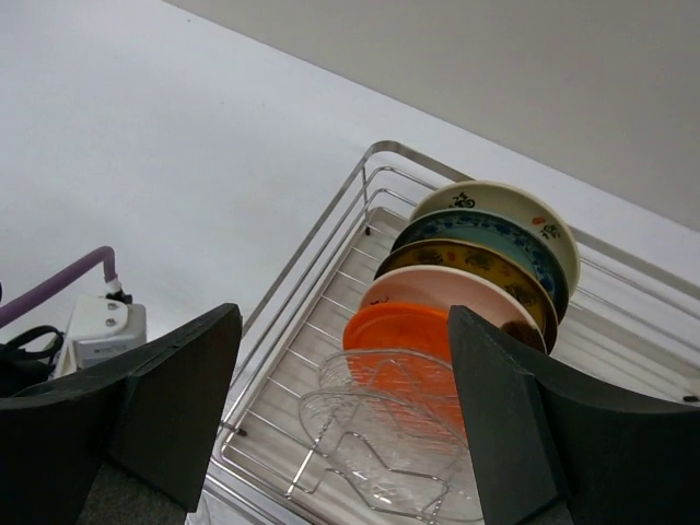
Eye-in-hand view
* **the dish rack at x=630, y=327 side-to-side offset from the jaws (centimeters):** right 30.5
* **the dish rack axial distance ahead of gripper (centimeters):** 16.7
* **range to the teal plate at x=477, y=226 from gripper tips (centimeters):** 19.9
